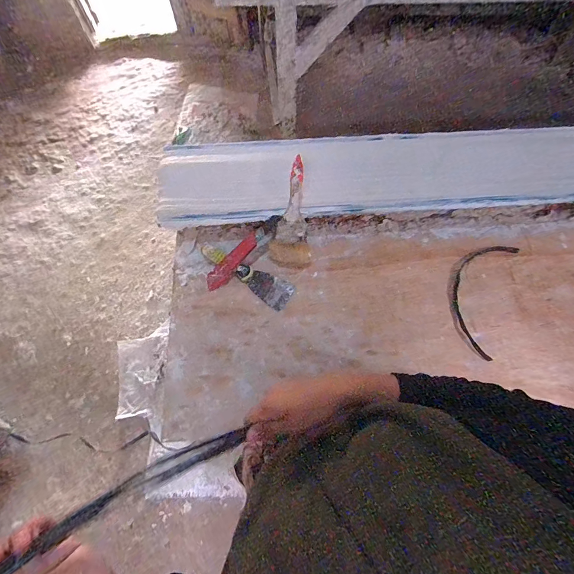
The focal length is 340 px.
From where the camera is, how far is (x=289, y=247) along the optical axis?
0.65 m

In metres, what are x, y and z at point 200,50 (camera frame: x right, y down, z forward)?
(-0.530, -1.445, 2.062)

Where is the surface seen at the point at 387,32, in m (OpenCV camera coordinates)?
(0.410, -1.041, 1.378)

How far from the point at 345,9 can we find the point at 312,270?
106.9 cm

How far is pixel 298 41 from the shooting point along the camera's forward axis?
4.117 feet

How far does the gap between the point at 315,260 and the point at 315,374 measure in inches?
8.70

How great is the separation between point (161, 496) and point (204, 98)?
79.25 inches

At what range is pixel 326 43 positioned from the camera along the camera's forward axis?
1262 mm

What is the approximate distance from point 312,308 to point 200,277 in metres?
0.23

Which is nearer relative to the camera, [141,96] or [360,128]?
[360,128]

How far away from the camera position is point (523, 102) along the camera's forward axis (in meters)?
1.94

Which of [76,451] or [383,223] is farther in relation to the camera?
[76,451]

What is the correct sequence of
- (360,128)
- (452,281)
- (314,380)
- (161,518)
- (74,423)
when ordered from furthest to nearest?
(360,128) > (74,423) > (161,518) > (452,281) > (314,380)

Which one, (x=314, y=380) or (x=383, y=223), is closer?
(x=314, y=380)

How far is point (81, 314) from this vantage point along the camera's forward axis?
1.47m

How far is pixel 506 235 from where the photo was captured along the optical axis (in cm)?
70.0

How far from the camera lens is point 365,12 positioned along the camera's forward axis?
1291mm

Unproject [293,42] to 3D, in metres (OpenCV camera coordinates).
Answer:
(0.025, -0.907, 1.251)

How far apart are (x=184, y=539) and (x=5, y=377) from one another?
972 mm

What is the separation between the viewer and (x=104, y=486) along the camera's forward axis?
1.24 m

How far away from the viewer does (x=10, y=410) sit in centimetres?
133.9

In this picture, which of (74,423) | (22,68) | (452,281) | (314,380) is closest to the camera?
(314,380)

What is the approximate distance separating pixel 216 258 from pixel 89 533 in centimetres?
110.4
